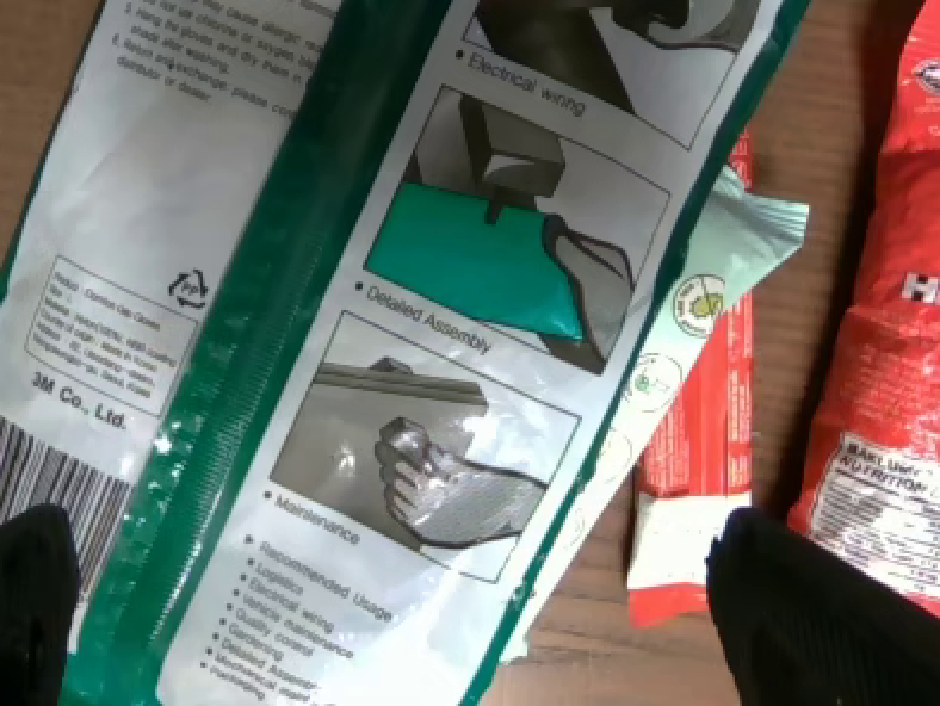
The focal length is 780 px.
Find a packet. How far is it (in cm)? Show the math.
Position in the image: (273, 358)
Edge pixels: (75, 84), (633, 350)
Span in the image = sqrt((633 - 75)^2 + (350 - 84)^2) = 618 px
True span ≈ 12.6 cm
Distance = focal length * true span / span in the image = 780 * 12.6 / 618 = 15.9 cm
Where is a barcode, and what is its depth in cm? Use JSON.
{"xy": [29, 475], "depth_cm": 16.5}
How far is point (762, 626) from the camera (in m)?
0.084
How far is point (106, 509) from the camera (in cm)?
16.2
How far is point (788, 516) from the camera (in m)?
0.197
